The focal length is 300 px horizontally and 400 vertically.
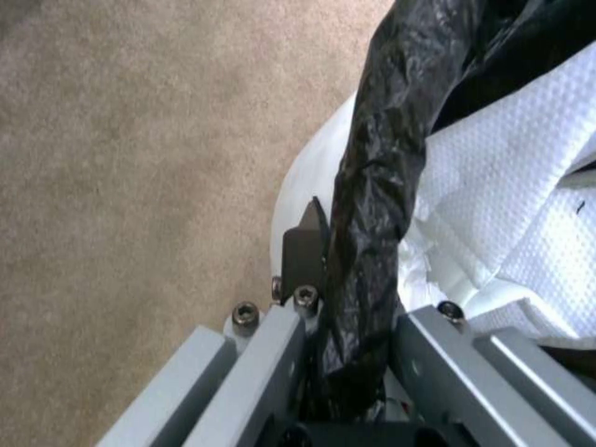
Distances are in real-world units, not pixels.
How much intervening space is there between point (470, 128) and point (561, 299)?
4.74 inches

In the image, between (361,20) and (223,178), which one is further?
(361,20)

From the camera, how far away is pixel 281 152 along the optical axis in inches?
22.08

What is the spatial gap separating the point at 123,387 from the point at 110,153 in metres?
0.25

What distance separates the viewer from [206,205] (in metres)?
0.48

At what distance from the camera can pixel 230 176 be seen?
1.668ft

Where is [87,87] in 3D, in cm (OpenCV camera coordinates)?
(-32.3, -15.6, 46.4)

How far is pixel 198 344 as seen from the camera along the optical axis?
80 mm

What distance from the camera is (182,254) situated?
446mm

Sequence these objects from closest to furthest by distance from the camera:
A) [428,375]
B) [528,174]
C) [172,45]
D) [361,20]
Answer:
[428,375], [528,174], [172,45], [361,20]

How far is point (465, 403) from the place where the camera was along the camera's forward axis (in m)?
0.07

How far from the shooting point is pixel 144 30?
529mm

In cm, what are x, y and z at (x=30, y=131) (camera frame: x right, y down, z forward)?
(-37.1, -9.5, 41.8)

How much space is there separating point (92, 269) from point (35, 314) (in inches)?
2.70

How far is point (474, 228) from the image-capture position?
6.68 inches

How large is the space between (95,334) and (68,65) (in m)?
0.31

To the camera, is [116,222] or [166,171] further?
[166,171]

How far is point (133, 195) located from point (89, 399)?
207mm

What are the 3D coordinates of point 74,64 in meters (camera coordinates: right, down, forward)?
(-0.345, -0.183, 0.466)

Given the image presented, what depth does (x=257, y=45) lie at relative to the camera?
0.62 metres

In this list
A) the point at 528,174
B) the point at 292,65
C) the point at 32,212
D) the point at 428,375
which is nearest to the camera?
the point at 428,375

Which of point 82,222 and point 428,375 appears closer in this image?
point 428,375

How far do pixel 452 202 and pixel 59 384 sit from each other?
0.44 meters
